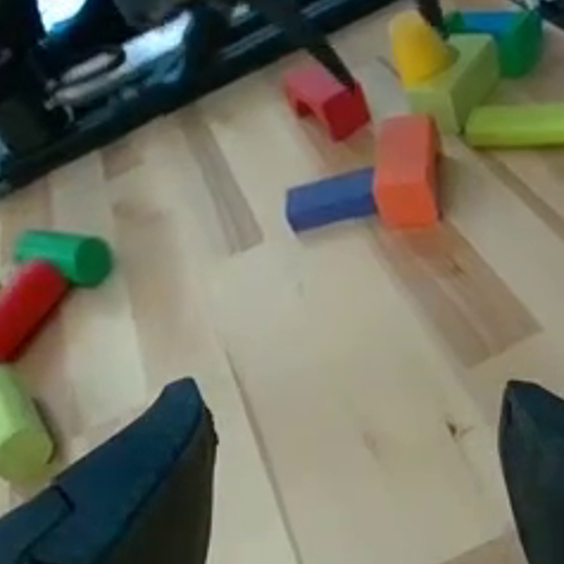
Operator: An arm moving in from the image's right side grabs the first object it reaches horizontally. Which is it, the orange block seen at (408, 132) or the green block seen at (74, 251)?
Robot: the orange block
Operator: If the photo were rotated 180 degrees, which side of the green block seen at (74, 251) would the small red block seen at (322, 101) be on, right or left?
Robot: left
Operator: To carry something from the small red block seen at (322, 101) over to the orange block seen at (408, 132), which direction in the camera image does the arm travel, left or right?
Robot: right
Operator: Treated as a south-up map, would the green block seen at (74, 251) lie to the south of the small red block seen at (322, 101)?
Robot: no
